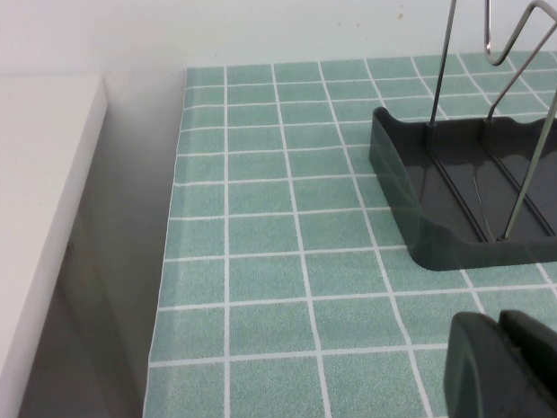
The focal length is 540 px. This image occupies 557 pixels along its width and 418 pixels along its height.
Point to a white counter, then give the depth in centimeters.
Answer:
[39,191], 43.3 centimeters

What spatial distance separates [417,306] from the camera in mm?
333

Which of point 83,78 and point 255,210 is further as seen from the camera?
point 83,78

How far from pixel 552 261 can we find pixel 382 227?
11.2 cm

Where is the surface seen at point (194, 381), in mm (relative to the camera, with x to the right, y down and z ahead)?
(-45, 93, 291)

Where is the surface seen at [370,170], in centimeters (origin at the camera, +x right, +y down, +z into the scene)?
(7.6, -3.2, 44.6)

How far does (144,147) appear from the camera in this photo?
64.3 centimetres

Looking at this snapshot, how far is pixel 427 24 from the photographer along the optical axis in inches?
23.42

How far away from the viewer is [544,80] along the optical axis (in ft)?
1.913

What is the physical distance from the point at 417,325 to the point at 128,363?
2.166 ft

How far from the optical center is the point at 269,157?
1.510 feet

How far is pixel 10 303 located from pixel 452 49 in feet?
1.683

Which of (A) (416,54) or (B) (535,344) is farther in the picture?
(A) (416,54)

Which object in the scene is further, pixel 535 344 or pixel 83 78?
pixel 83 78

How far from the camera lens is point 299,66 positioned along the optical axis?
60.1 centimetres

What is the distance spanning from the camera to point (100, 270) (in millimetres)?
746

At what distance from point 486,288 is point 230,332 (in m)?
0.165

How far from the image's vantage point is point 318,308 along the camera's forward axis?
0.331 metres
